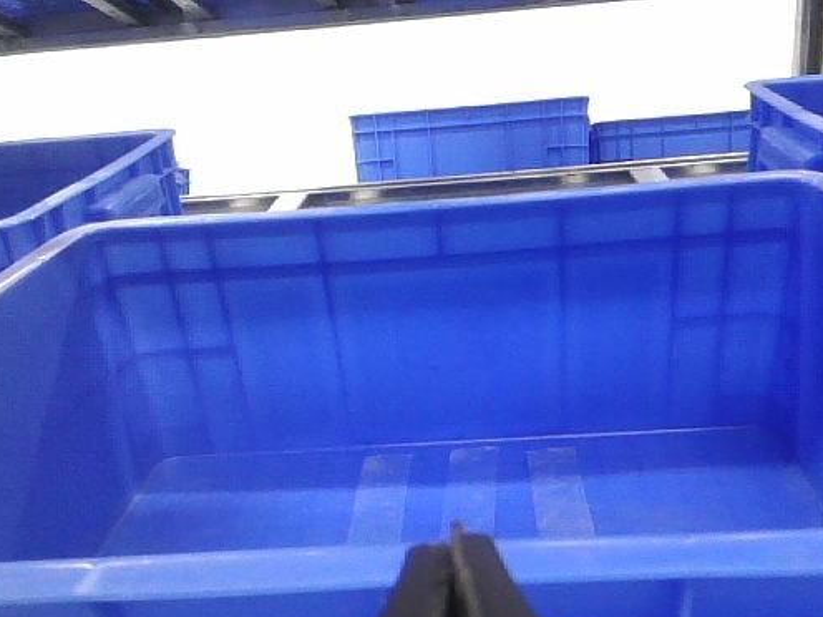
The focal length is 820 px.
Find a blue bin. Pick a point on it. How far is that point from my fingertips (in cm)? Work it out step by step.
Where the fingertips would meet: at (457, 601), depth ~ 11.7 cm
Blue bin: at (531, 135), depth ~ 150.2 cm
Ahead = object depth - fingertip depth = 150.2 - 11.7 = 138.5 cm
Right of the fingertips ~ 17.2 cm
Down from the fingertips ~ -47.6 cm
Total distance = sqrt(ahead**2 + right**2 + down**2) = sqrt(138.5**2 + 17.2**2 + (-47.6)**2) = 147.5 cm
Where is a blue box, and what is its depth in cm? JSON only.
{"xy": [686, 135], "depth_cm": 182.9}
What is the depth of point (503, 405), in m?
0.519
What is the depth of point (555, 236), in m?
0.470
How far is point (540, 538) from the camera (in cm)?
45.2
